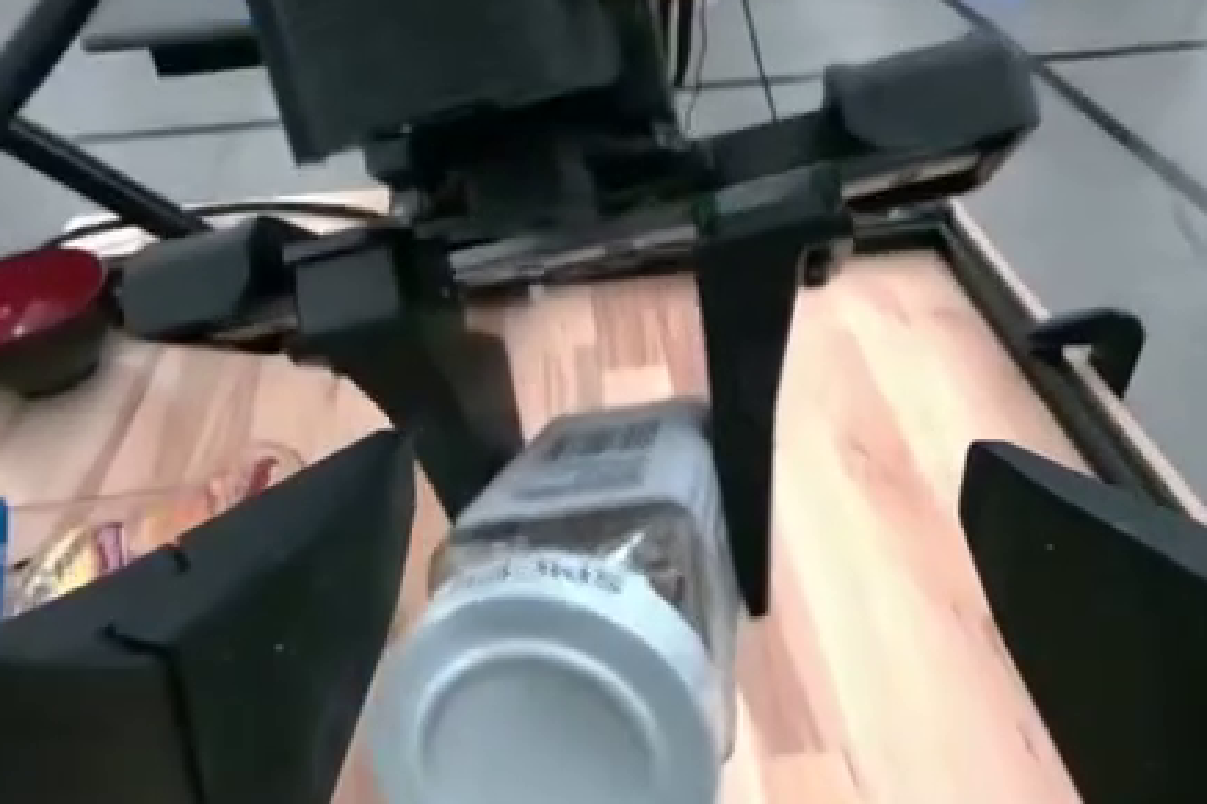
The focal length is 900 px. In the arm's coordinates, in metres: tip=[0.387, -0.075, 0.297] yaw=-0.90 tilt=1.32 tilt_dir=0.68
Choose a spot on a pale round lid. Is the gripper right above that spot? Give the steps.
Pale round lid: pixel (539, 716)
Spot straight below the gripper: (695, 579)
Error right in the picture ≈ -0.020 m
Error up in the picture ≈ -0.017 m
Picture right, in the arm's axes = (cos(yaw), sin(yaw)) = (cos(-0.90), sin(-0.90)) = (0.622, -0.783)
Picture up, in the arm's axes = (-sin(yaw), cos(yaw)) = (0.783, 0.622)
Move = error right * picture right + error up * picture up = -0.020 * (0.622, -0.783) + (-0.017) * (0.783, 0.622) = (-0.026, 0.005) m
New position = tip + move = (0.387, -0.075) + (-0.026, 0.005) = (0.361, -0.070) m
Length of the move = sqrt((-0.026)^2 + 0.005^2) = 0.026 m
Lined up (within 0.02 m)? 0.026 >= 0.02, so no
